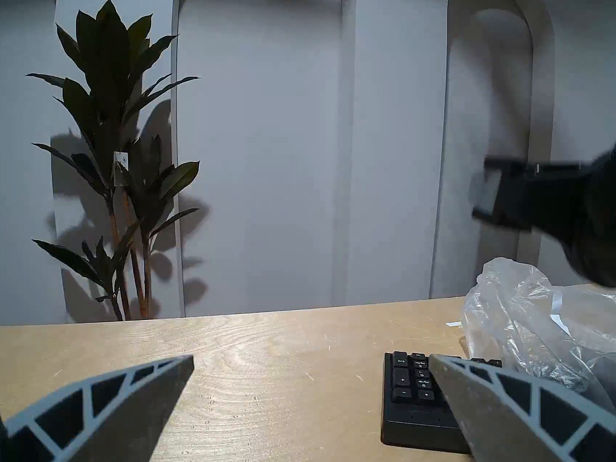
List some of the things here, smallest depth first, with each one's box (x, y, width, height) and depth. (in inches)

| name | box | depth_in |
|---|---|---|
| black keyboard | [381, 351, 89, 102] | 10.8 |
| green potted plant | [28, 0, 171, 320] | 51.4 |

